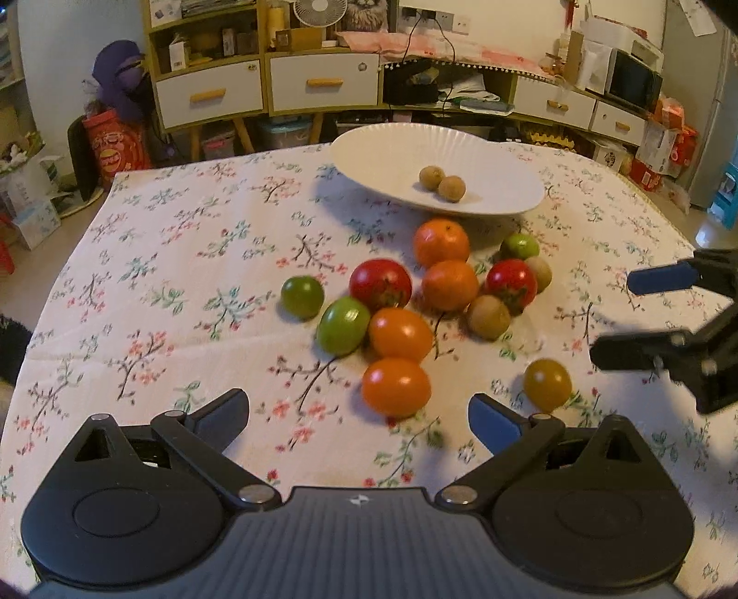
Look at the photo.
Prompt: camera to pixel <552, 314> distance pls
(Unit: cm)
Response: The camera is 22.6 centimeters from pixel <552, 314>.

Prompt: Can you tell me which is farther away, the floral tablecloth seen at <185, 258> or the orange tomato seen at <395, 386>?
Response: It's the floral tablecloth.

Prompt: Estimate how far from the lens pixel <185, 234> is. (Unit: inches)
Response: About 11.0 inches from the camera.

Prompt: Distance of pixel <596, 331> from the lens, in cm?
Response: Pixel <596, 331> sits about 21.3 centimeters away.

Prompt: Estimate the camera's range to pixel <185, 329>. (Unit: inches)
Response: I'd say 8.3 inches.

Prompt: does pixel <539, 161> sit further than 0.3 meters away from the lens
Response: Yes

